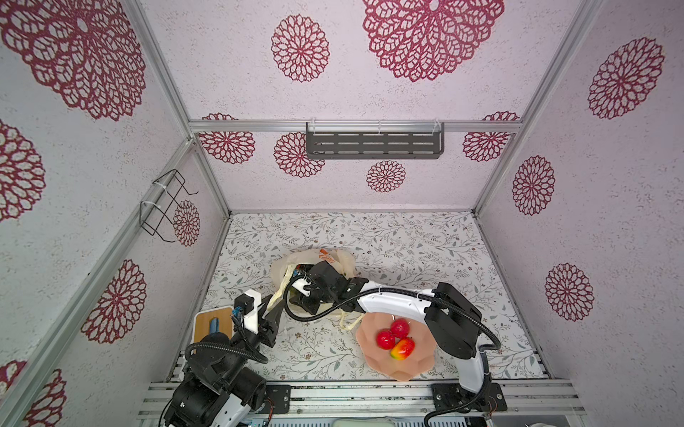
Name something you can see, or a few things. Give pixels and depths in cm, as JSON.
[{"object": "red yellow mango", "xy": [403, 348], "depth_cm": 80.3}]
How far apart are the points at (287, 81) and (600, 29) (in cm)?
85.8
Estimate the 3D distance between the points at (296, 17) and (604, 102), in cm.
83.7
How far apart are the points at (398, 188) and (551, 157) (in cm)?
54.5
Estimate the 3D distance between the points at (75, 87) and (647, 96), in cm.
123.5
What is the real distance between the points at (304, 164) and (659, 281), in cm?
106.3
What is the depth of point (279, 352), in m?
0.846
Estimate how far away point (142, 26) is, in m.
0.712
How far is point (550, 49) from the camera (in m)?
0.784
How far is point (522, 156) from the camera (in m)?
0.987
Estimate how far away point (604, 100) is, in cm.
68.0
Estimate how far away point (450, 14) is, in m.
0.718
